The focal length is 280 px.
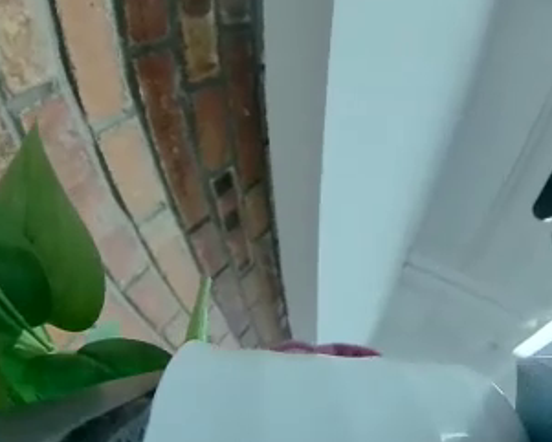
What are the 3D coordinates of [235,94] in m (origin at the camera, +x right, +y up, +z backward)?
(-0.063, 0.179, -0.393)

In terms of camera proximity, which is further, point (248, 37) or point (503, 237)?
point (503, 237)

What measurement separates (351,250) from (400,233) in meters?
0.785

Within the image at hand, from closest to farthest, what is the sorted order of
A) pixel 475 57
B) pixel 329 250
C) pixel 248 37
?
pixel 248 37 < pixel 329 250 < pixel 475 57

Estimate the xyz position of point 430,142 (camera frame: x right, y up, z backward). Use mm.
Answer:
(596, 328, -970)

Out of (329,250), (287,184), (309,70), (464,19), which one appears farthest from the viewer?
(464,19)

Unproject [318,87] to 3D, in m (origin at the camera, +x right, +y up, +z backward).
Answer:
(0.042, 0.155, -0.304)

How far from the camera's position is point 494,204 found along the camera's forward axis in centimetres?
170.7

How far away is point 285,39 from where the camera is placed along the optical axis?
30.2 cm

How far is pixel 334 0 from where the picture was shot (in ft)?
0.766

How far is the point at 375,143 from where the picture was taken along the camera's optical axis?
1.604ft

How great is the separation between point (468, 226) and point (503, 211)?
335mm

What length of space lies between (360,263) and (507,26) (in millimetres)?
1689

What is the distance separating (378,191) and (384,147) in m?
0.138

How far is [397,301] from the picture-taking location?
9.787 ft

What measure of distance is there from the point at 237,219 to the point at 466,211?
6.972ft

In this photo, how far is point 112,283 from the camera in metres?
0.364

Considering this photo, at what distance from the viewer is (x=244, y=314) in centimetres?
67.9

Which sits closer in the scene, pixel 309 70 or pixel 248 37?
pixel 309 70

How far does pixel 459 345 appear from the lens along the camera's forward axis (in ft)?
9.019

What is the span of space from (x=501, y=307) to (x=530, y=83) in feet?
6.145

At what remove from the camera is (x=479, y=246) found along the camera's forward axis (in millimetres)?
1982

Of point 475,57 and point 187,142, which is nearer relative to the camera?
point 187,142
